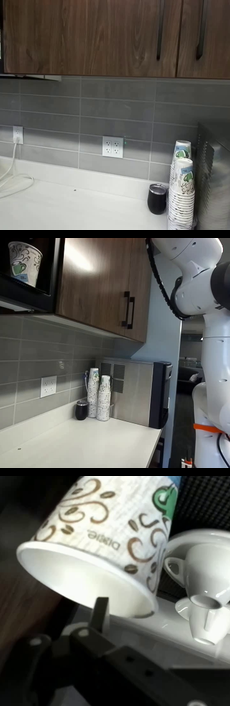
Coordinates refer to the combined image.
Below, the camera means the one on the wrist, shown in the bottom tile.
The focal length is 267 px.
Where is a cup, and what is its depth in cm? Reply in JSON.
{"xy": [108, 513], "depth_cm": 14.2}
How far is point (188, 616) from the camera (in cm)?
45.0
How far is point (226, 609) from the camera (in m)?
0.370
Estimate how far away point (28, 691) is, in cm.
8.2
